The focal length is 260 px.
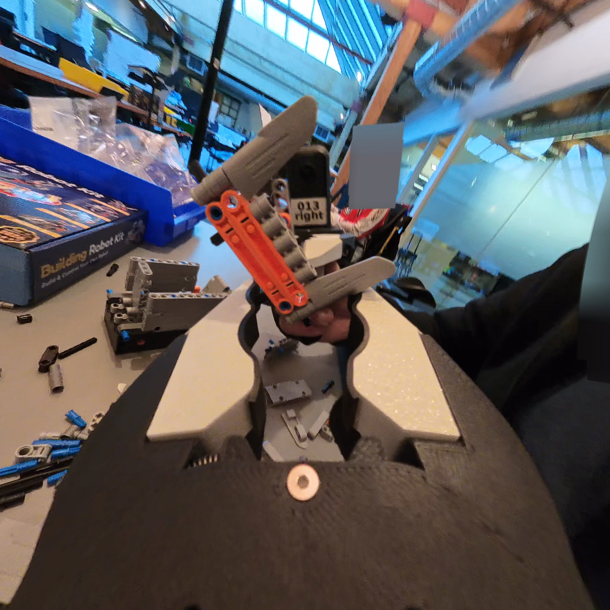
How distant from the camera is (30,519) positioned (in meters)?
0.14

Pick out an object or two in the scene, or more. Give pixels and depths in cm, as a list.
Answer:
- blue kit box (59,237): 25.6 cm
- grey partly built block (158,303): 22.7 cm

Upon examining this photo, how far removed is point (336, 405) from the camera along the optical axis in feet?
1.01

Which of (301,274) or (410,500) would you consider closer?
(410,500)

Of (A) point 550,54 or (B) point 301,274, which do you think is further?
(A) point 550,54

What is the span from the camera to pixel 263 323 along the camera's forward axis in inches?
15.52

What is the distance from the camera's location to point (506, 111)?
2.90m

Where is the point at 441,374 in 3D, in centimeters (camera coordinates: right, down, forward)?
(4.1, 2.1, 7.6)

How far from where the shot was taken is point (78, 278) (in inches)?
11.78

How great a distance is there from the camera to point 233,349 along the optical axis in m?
0.09

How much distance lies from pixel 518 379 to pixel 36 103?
0.77m

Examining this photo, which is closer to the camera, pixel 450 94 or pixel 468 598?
pixel 468 598

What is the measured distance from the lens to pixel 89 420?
19.0cm

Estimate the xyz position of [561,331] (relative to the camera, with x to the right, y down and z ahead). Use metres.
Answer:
(0.266, 0.028, 0.265)

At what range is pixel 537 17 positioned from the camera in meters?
2.81

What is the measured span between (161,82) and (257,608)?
3.48m

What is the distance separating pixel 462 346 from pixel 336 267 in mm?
283

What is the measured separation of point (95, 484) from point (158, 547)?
2.2cm
